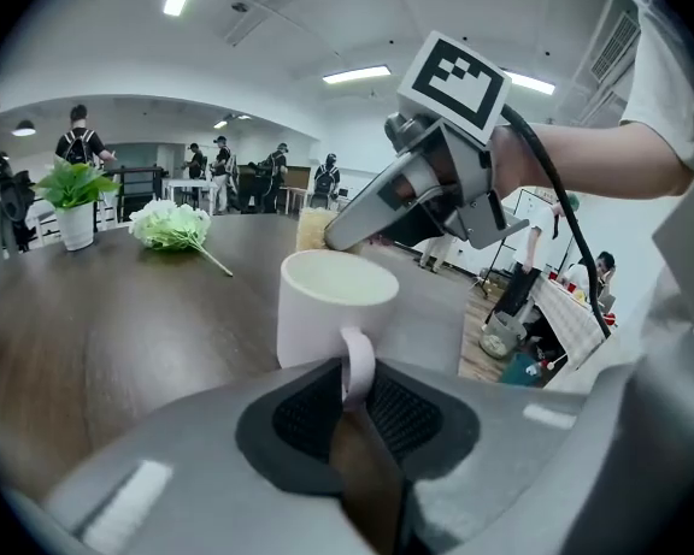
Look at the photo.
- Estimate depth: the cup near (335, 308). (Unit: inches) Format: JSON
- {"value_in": 4.1}
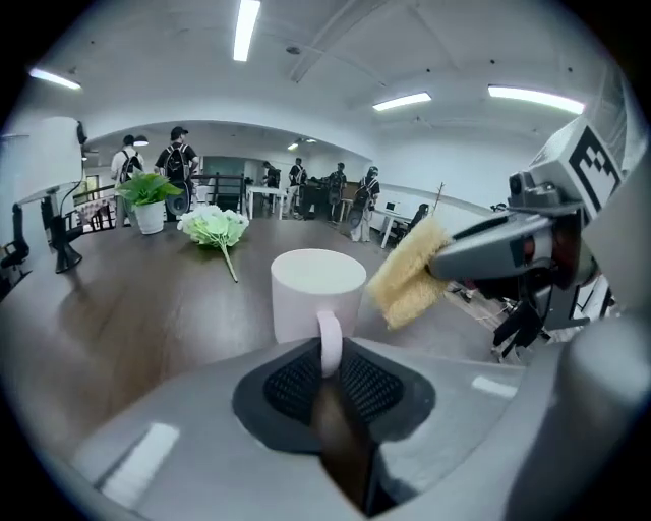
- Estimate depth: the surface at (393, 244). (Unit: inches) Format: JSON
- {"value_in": 131.4}
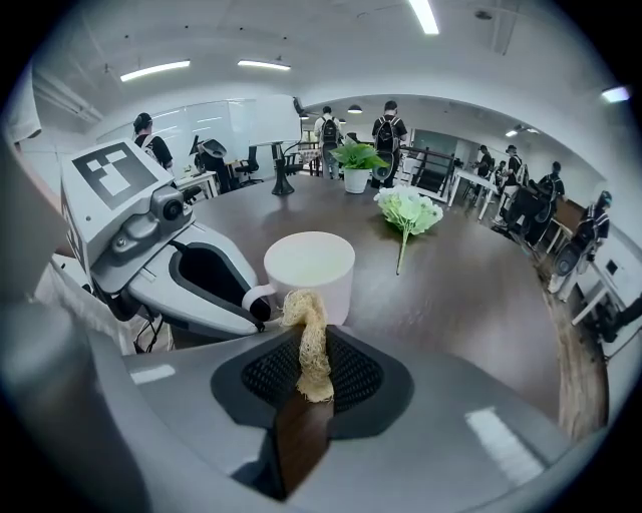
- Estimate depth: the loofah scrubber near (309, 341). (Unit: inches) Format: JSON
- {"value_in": 3.8}
